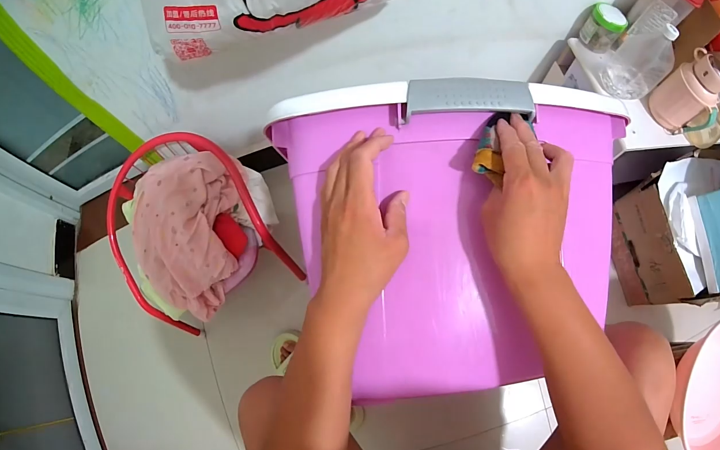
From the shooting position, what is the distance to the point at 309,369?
0.896ft

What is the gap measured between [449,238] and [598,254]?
6.92 inches

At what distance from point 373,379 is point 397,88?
282mm

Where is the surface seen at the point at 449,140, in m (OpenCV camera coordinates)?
(0.082, -0.082, 0.325)

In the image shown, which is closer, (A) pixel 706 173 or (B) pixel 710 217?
(B) pixel 710 217

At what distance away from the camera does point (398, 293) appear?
329 mm

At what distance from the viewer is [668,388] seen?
0.868 feet

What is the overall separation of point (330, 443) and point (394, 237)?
0.186 m

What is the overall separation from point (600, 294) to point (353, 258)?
0.914ft

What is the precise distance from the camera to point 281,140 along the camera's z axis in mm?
348

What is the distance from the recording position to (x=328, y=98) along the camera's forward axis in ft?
1.048

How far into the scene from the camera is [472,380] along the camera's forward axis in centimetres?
31.5

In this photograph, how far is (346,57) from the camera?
2.063 feet

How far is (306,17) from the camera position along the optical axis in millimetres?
348

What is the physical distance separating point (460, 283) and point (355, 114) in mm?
191

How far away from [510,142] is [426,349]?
0.684ft

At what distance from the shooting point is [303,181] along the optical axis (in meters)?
0.353

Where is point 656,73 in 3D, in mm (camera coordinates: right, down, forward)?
(517, -313, 443)

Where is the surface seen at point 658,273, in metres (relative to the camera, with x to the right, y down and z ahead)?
(0.680, 0.096, 0.599)
